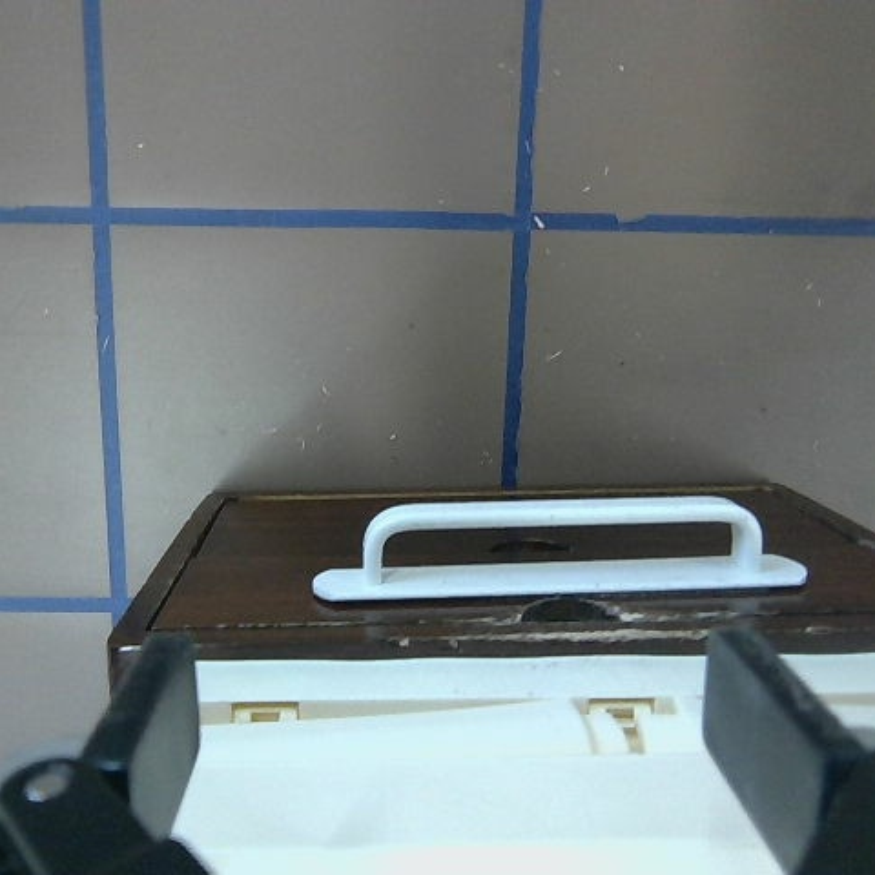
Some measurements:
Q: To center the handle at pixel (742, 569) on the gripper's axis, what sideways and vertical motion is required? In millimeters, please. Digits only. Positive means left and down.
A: -131, 57
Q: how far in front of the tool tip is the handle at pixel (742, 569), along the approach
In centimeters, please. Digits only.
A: 19.2
